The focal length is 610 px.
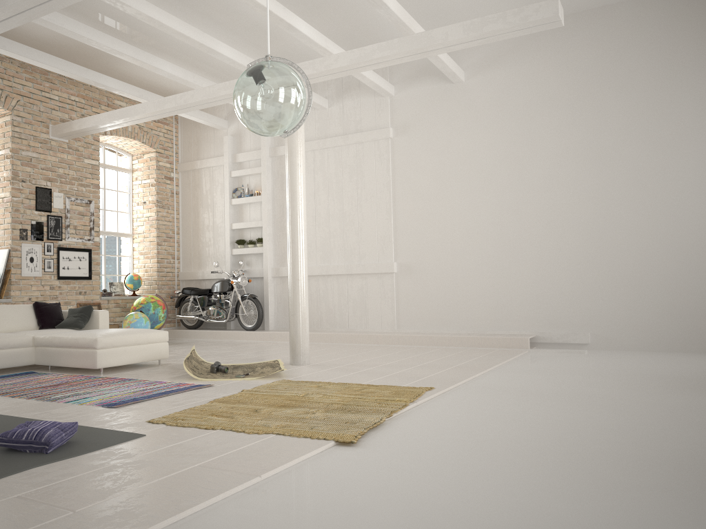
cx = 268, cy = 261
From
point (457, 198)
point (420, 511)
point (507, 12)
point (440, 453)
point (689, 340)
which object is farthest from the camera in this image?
point (457, 198)

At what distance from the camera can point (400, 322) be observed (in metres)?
10.1

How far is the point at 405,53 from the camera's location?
22.4ft

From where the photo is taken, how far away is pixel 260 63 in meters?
4.03

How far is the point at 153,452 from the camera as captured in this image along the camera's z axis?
11.0ft

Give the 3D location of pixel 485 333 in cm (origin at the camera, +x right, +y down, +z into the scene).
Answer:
(328, 109, 926)

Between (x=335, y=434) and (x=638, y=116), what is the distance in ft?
23.6

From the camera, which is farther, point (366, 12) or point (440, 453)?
point (366, 12)

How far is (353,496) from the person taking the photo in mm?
2642

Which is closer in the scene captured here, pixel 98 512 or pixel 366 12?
pixel 98 512

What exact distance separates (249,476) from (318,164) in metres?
8.58

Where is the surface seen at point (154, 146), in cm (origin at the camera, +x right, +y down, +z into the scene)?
(-225, -227, 1212)

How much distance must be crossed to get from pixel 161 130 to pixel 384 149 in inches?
182

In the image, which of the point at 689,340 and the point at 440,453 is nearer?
the point at 440,453

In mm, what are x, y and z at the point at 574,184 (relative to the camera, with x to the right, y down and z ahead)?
(4344, -1084, 8714)

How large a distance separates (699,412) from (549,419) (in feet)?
3.59

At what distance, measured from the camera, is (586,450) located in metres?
3.31

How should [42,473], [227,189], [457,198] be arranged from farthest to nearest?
1. [227,189]
2. [457,198]
3. [42,473]

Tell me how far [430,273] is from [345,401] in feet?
18.1

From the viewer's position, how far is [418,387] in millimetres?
5377

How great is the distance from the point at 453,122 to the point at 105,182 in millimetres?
6499

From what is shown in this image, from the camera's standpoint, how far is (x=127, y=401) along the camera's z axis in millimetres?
4984

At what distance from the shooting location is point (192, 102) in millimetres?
8457
